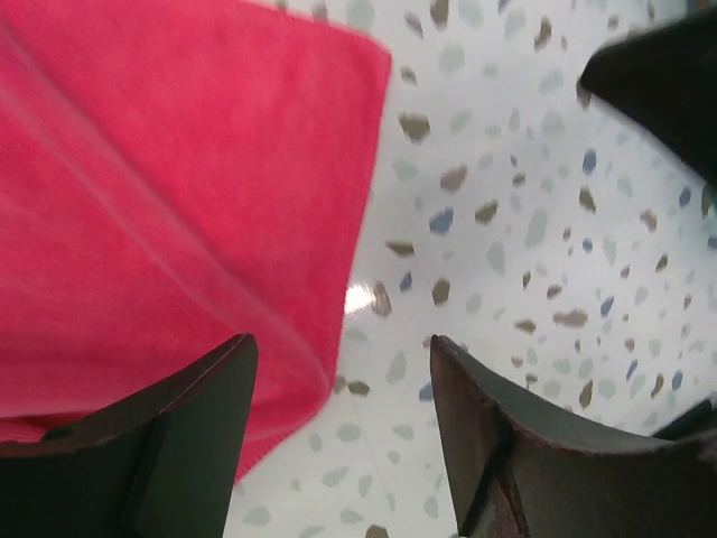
Please find the distance between the pink towel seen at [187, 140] and the gripper's fingertips. Give it in meters. Use a full sentence.
The distance separating the pink towel from the fingertips is 0.130 m.
